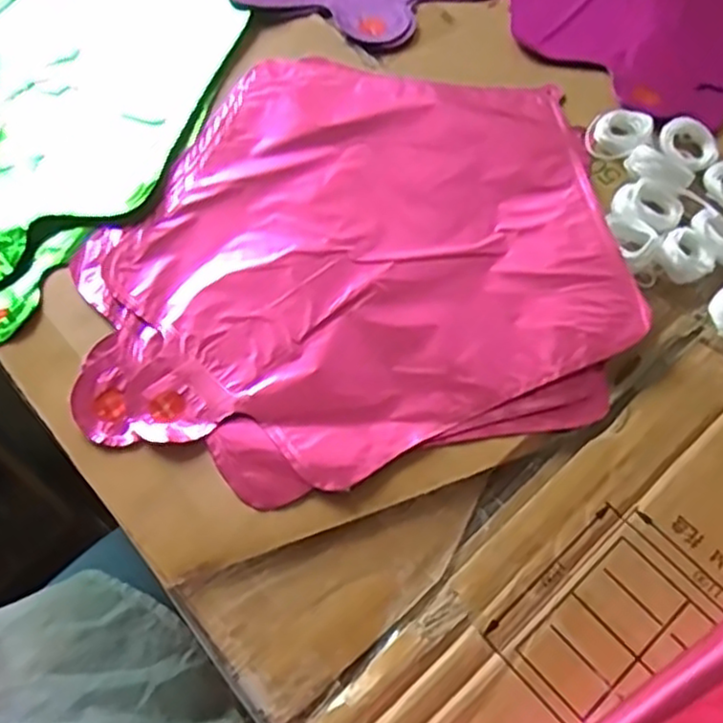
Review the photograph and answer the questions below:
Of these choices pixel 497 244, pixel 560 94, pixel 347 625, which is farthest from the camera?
pixel 560 94

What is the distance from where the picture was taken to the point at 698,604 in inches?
10.77

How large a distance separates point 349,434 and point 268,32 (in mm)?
258

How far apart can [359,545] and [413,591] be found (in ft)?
0.091

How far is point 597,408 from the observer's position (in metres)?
0.310

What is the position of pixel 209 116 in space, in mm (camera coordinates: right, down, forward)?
(-83, -134, 392)

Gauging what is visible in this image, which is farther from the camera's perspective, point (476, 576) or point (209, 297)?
point (209, 297)

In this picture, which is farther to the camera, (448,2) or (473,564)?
(448,2)

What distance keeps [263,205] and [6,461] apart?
0.885 metres

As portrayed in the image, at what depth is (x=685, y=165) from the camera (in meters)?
0.358

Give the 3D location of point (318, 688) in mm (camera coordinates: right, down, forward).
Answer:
(-16, 122, 268)

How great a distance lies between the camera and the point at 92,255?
0.346 m

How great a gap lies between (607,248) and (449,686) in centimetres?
20.2

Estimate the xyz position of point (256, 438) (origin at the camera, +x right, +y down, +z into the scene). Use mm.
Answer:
(-44, 32, 302)

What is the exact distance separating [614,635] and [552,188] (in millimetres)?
208

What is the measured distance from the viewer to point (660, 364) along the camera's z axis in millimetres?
321

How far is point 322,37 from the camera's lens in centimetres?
42.3

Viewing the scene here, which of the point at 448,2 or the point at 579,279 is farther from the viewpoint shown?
the point at 448,2

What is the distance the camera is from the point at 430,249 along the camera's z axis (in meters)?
0.348

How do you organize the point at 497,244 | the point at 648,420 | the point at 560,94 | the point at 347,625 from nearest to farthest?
the point at 347,625
the point at 648,420
the point at 497,244
the point at 560,94

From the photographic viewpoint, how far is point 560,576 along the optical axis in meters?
0.280

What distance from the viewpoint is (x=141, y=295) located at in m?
0.336

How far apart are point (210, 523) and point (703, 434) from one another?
0.681 ft
